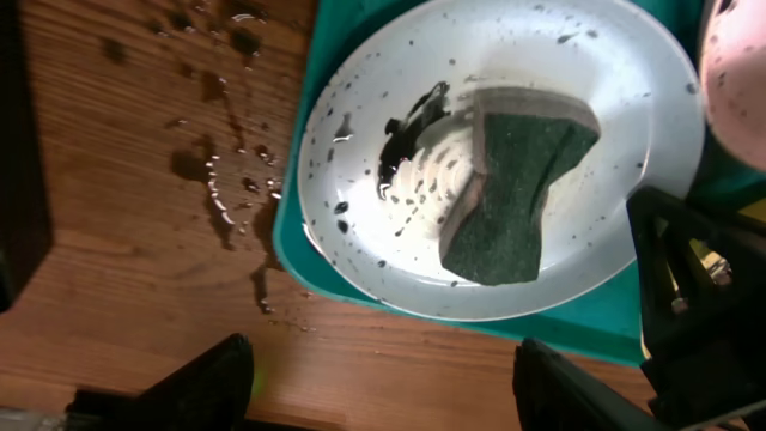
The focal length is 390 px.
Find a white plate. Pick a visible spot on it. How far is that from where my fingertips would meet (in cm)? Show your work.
Where the fingertips would meet: at (380, 354), depth ≈ 9.5 cm
White plate: at (476, 43), depth ≈ 16.3 cm
Ahead = object depth - fingertip depth = 16.3 - 9.5 = 6.8 cm
Right of the fingertips ≈ 4.0 cm
Down from the fingertips ≈ -10.7 cm
Straight-line distance = √(ahead² + right² + down²) = √(6.8² + 4.0² + (-10.7)²) = 13.3 cm
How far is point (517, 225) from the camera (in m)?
0.181
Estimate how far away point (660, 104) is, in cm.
17.2
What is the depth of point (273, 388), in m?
0.344
